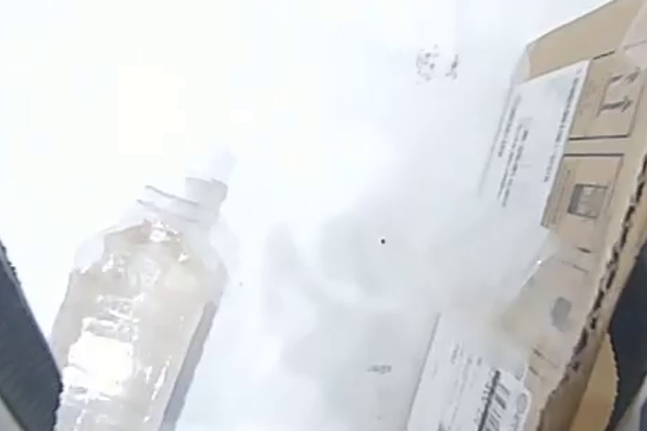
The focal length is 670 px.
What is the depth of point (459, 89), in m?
0.356
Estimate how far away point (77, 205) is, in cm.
35.3
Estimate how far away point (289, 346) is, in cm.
36.2
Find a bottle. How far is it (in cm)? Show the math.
Location: (127, 332)
Opposite edges: (54, 323), (189, 376)
Span in the image = √((189 − 54)² + (376 − 323)²) = 145 px
True span ≈ 7.8 cm
Depth = focal length × true span / span in the image = 670 × 7.8 / 145 = 36.0 cm
